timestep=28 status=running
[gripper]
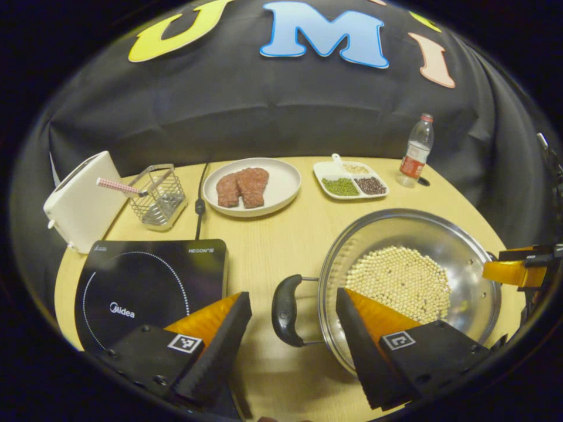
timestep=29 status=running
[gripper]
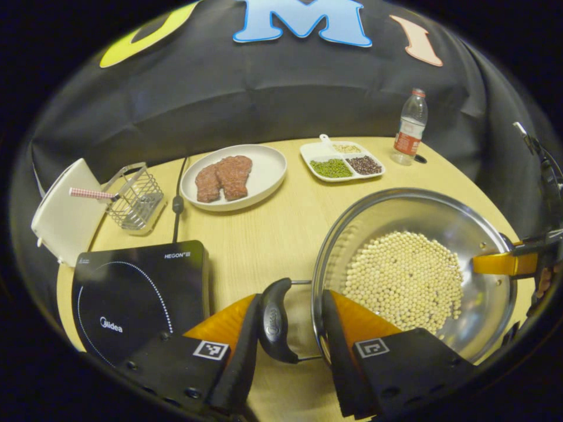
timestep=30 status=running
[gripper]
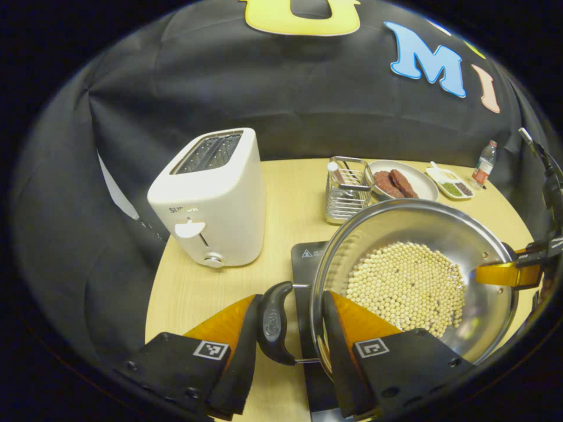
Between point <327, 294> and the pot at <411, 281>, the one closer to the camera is point <327, 294>.
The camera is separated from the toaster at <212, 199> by 0.183 meters.
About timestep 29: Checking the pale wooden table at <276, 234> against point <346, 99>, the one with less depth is the pale wooden table at <276, 234>.
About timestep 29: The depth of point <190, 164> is 0.436 meters.
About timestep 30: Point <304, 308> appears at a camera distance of 0.193 meters.
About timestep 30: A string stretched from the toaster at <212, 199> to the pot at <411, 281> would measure 0.260 meters.
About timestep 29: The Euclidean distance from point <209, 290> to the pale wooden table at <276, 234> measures 0.130 meters.
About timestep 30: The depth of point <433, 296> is 0.153 meters.
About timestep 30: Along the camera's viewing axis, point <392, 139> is 0.478 meters out.
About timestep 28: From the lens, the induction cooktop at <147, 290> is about 0.171 meters away.
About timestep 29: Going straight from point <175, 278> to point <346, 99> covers 0.564 meters.
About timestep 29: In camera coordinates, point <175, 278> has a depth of 0.165 meters.
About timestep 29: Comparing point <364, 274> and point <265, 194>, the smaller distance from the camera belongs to point <364, 274>.
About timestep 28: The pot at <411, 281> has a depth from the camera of 0.213 meters.
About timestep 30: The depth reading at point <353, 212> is 0.328 meters.
